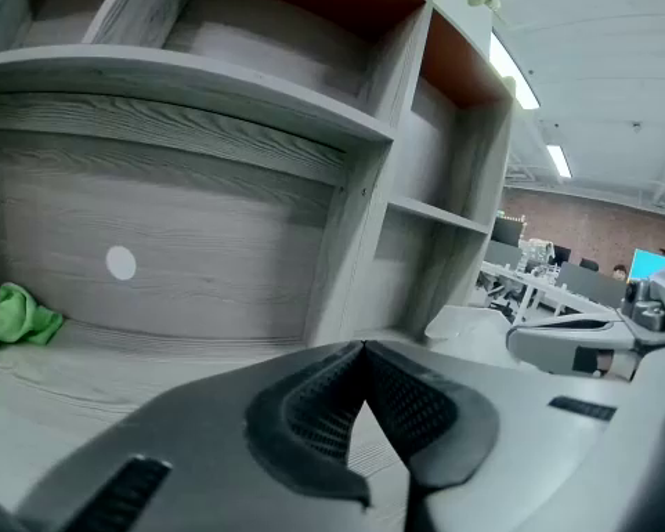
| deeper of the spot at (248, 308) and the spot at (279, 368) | the spot at (248, 308) |
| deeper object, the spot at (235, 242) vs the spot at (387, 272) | the spot at (387, 272) |
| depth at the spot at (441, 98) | 12.4 inches |
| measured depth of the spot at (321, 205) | 12.3 inches |
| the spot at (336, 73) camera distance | 9.5 inches |
